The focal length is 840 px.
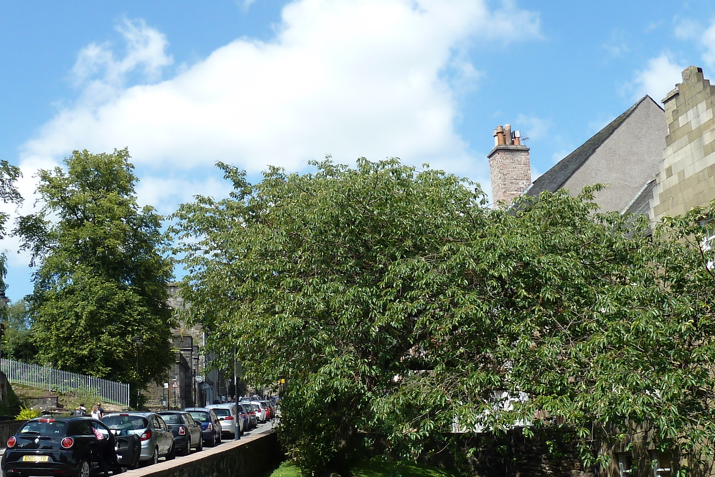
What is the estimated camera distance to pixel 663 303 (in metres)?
15.2

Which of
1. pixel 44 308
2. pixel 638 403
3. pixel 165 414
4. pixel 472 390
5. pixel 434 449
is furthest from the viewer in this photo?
pixel 44 308

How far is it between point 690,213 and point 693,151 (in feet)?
22.4

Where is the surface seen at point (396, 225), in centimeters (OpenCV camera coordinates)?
(85, -28, 1880)

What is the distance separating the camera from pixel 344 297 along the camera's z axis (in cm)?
1745

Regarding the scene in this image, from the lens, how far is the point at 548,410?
15.8 meters

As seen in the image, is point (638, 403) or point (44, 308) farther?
point (44, 308)

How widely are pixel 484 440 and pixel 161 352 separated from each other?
3114 cm

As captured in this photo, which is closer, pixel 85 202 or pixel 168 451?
pixel 168 451

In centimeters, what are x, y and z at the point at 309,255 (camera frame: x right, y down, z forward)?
(-111, 41, 1912)

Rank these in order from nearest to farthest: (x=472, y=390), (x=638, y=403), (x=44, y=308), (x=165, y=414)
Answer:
1. (x=638, y=403)
2. (x=472, y=390)
3. (x=165, y=414)
4. (x=44, y=308)

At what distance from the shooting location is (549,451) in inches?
719

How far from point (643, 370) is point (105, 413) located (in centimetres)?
2692

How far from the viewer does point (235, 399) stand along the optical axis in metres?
40.5

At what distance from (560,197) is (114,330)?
121 ft

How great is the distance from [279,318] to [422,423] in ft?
12.4

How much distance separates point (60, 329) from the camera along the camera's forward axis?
48786 mm

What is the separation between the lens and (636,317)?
48.1 ft

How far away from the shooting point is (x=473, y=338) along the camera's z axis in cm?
1715

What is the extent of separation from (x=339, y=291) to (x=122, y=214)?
121 feet

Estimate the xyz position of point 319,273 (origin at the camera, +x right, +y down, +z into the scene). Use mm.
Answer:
(-872, 811, 19092)

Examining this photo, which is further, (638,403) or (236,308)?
(236,308)

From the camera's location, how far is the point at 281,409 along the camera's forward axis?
21093 millimetres
